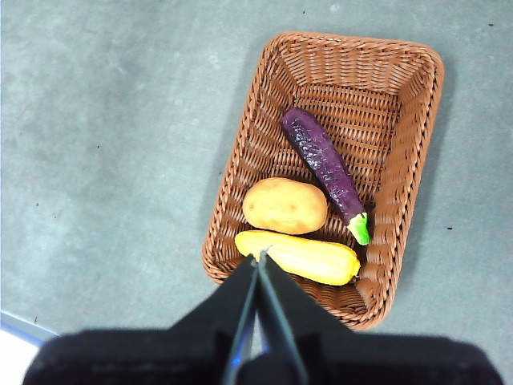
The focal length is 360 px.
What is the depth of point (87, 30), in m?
0.574
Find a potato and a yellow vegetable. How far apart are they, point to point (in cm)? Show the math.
Potato: pixel (286, 205), depth ≈ 36.4 cm
Yellow vegetable: pixel (297, 257), depth ≈ 36.9 cm
Offset in the image plane ≈ 5.5 cm
Depth offset = 36.9 - 36.4 = 0.5 cm
Total distance = sqrt(offset in the image plane^2 + depth offset^2) = sqrt(5.5^2 + 0.5^2) = 5.5 cm
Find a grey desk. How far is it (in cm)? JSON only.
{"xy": [104, 145], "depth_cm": 52.0}
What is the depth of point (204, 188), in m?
0.469
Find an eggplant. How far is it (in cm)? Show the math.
Position in the image: (324, 161)
Edges: (290, 110), (367, 227)
Span in the image = sqrt((367 - 290)^2 + (227 - 110)^2) = 140 px
Physical span ≈ 15.2 cm
Depth = focal length * physical span / span in the image = 360 * 15.2 / 140 = 39.1 cm
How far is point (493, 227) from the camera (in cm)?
37.9
